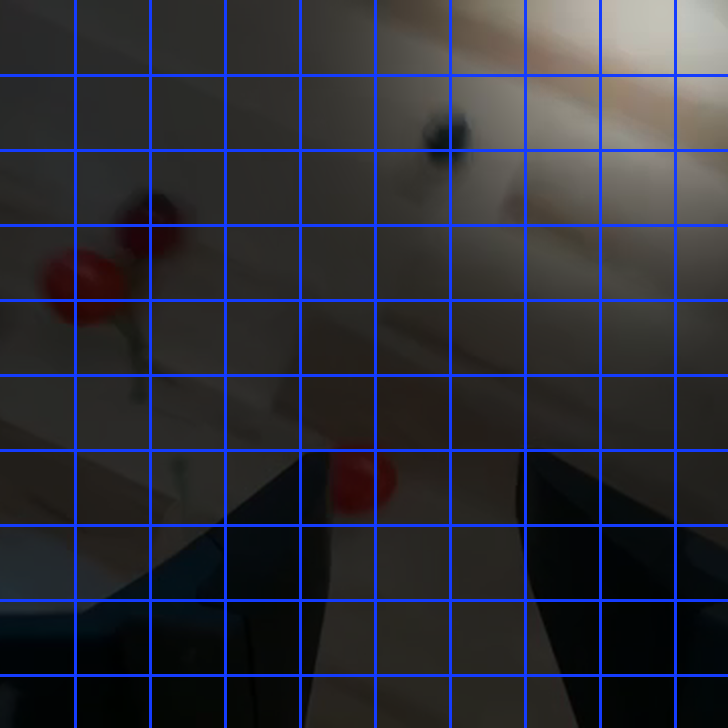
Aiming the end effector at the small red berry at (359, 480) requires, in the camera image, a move down.
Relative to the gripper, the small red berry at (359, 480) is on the left.
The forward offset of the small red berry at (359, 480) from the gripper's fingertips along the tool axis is 0.09 metres.
